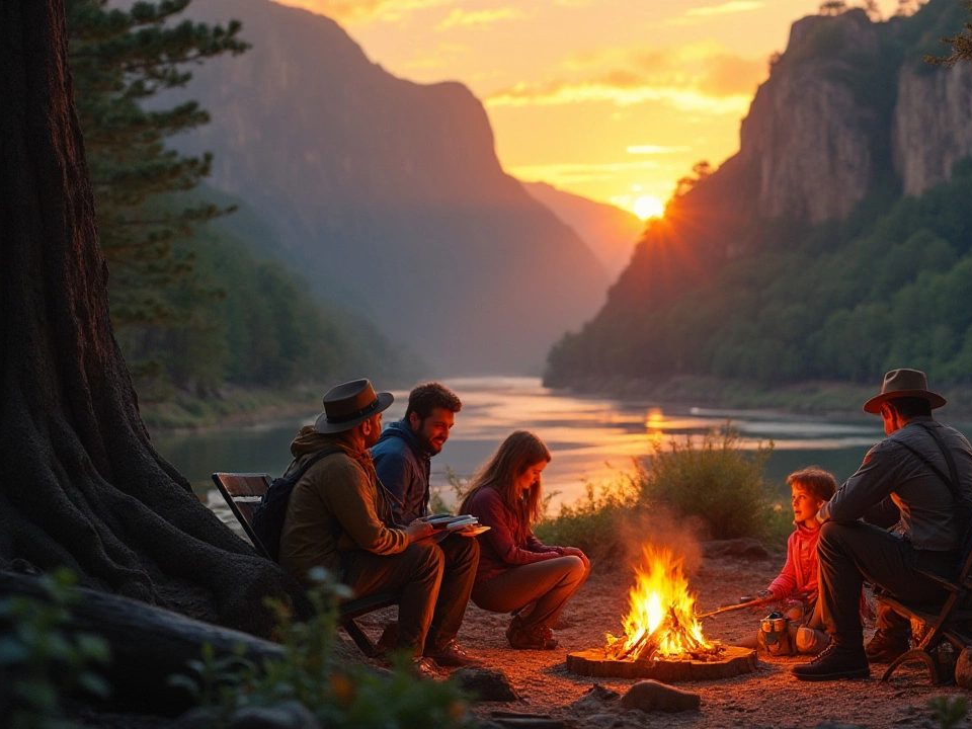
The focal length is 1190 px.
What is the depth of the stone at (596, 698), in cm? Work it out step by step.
Opposite edges: (571, 704), (621, 696)
Actual size ≈ 20.6 cm
Size in the image = sqrt((621 - 571)^2 + (704 - 696)^2) = 51 px
Depth = focal length * actual size / size in the image = 1190 * 20.6 / 51 = 480.7 cm
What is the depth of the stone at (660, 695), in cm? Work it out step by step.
Opposite edges: (625, 693), (700, 705)
Actual size ≈ 30.5 cm
Size in the image = sqrt((700 - 625)^2 + (705 - 693)^2) = 76 px
Depth = focal length * actual size / size in the image = 1190 * 30.5 / 76 = 477.6 cm
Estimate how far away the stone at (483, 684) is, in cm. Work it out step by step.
Opposite edges: (449, 680), (510, 683)
Actual size ≈ 24.0 cm
Size in the image = sqrt((510 - 449)^2 + (683 - 680)^2) = 61 px
Depth = focal length * actual size / size in the image = 1190 * 24.0 / 61 = 468.2 cm
